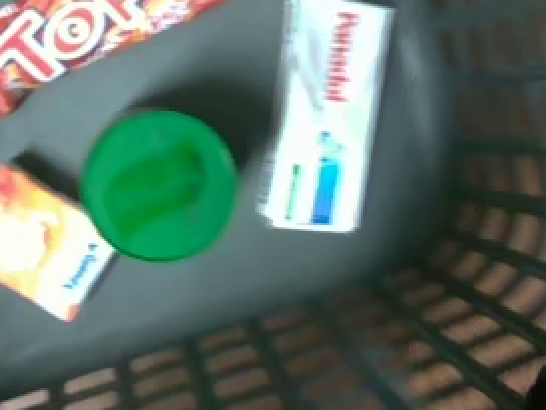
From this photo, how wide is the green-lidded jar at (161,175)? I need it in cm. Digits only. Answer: 6.6
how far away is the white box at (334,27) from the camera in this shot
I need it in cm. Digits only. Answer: 34.7
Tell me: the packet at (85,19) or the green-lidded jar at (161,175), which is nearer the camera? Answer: green-lidded jar
